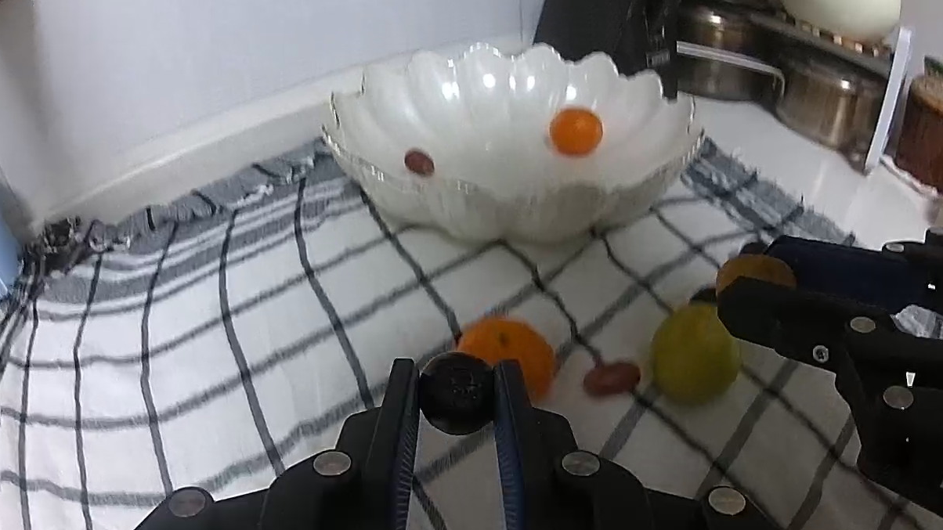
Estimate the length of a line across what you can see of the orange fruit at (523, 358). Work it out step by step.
Real span ≈ 4.4 cm
Edge pixels: (473, 324), (552, 378)
Span in pixels = √((552 − 473)² + (378 − 324)²) = 96 px
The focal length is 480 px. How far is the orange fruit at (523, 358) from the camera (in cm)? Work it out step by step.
Distance from the camera = focal length × real span ÷ span in pixels = 480 × 4.4 ÷ 96 = 22.0 cm
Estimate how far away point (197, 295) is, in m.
0.296
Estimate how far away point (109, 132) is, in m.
0.340
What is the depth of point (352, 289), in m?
0.293
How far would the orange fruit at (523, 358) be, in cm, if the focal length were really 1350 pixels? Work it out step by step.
Distance from the camera = focal length × real span ÷ span in pixels = 1350 × 4.4 ÷ 96 = 61.9 cm
